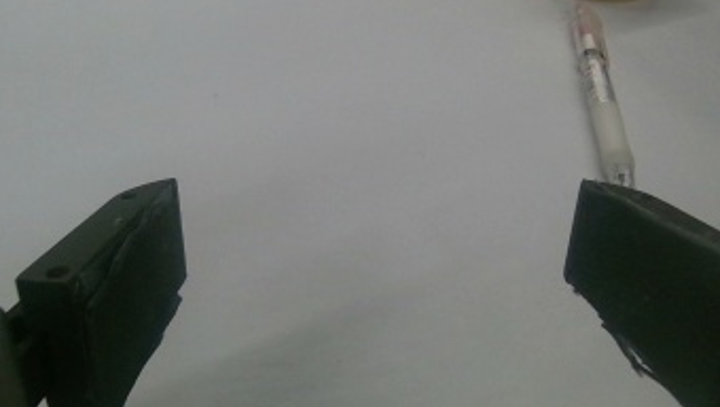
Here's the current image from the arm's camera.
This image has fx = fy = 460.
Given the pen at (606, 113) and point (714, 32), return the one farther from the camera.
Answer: Point (714, 32) lies farther out.
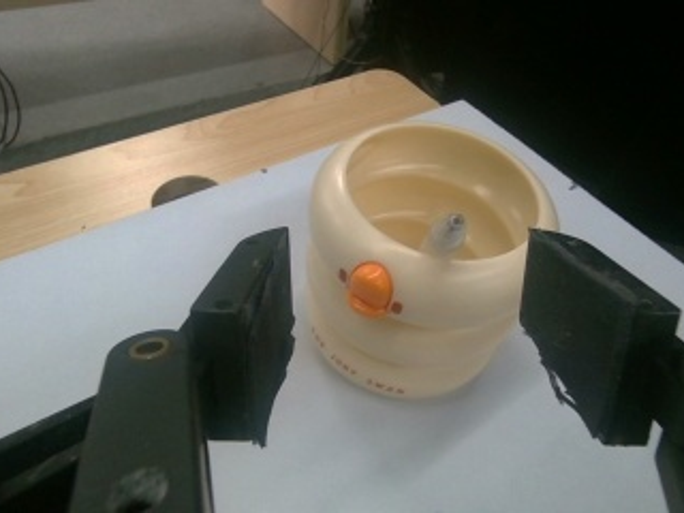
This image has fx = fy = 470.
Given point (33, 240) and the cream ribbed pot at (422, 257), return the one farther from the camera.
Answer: Point (33, 240) lies farther out.
